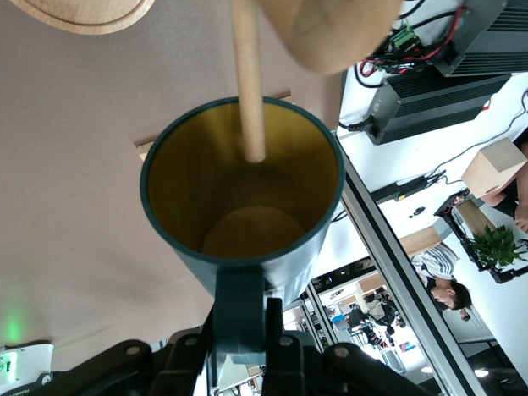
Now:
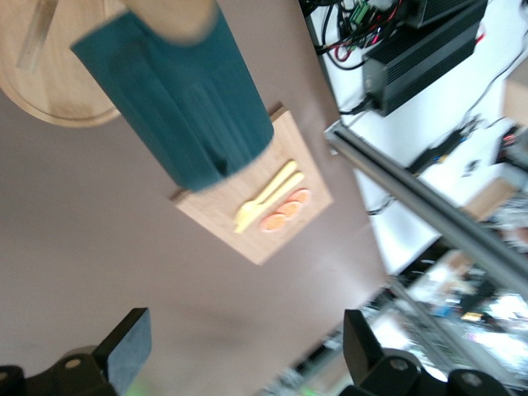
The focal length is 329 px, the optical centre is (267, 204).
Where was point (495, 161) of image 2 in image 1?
[439, 213]
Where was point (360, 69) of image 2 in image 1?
[375, 91]
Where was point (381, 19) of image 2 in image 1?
[417, 53]
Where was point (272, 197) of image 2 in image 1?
hidden
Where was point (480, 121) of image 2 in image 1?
[443, 176]
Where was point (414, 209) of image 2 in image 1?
[370, 246]
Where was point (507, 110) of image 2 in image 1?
[466, 176]
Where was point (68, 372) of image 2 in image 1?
on the gripper
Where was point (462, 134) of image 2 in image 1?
[427, 182]
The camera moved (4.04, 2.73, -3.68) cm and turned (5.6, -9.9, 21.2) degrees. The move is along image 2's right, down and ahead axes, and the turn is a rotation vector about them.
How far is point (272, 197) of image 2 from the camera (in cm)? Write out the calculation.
In image 1: hidden, so can't triangulate
Depth by eye: about 64.8 cm
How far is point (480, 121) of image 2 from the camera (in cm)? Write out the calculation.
In image 1: (443, 176)
Lens distortion: small
With the camera's turn undone = (443, 176) rotated by (-5.6, 9.9, -21.2) degrees = (501, 127)
Parallax in x = 501 - 480 = 21 px
Pixels from centre = 501 - 267 = 234 px
Depth = (focal length * move right - pixels from centre * move ahead) / parallax = (329 * 4.04 - 234 * (-3.68)) / 21 = (1329.16 - (-861.12)) / 21 = 2190.28 / 21 = 104.3 cm
